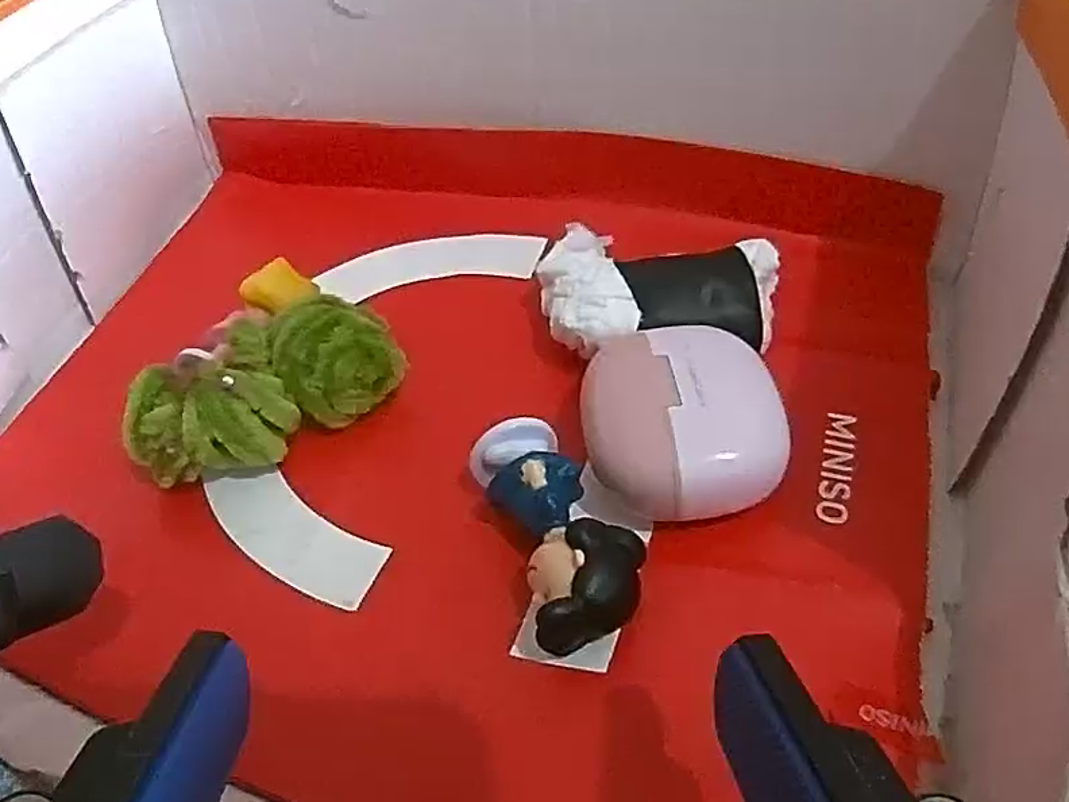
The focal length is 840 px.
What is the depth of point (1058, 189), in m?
0.132
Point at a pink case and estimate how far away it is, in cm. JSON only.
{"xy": [682, 408], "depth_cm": 17.3}
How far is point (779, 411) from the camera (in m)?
0.173
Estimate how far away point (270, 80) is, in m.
0.267
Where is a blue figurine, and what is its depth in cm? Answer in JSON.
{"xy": [585, 567], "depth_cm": 15.5}
